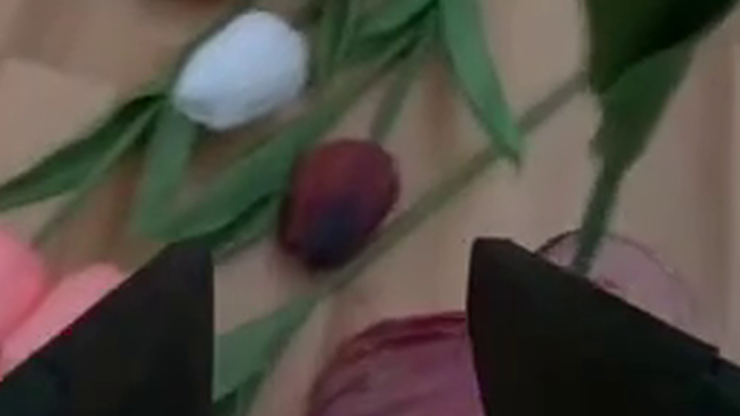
Operator: Looking at this photo, what's the depth of the surface at (189, 33)?
a) 348 millimeters
b) 681 millimeters
Robot: a) 348 millimeters
Operator: The surface at (36, 223) vs the surface at (359, 82): is the first one nearer the camera?
a) No
b) Yes
Robot: b) Yes
Operator: Which has the lower depth value, the surface at (640, 18) or the surface at (368, 15)?
a) the surface at (640, 18)
b) the surface at (368, 15)
Robot: a) the surface at (640, 18)
Operator: Estimate depth: the surface at (160, 111).
a) 651 millimeters
b) 328 millimeters
Robot: b) 328 millimeters
Operator: The surface at (495, 391) — depth?
a) 100 millimeters
b) 29 millimeters
c) 15 millimeters
d) 53 millimeters
Robot: a) 100 millimeters
